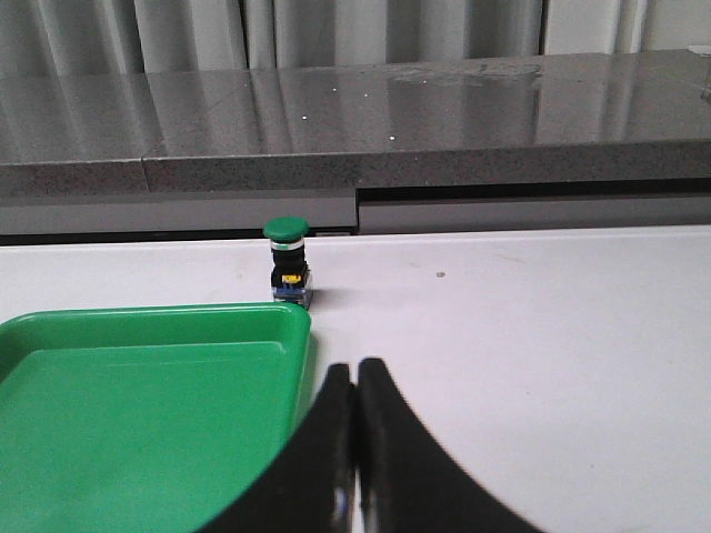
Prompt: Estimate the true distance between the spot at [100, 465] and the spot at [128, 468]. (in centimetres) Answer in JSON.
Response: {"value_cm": 1.8}

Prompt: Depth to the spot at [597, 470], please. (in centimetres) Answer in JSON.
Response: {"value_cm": 31.6}

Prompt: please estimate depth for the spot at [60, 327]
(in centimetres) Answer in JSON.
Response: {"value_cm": 44.7}

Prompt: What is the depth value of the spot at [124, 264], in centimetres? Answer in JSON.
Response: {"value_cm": 58.6}

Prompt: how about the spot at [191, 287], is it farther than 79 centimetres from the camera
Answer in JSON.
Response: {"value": false}

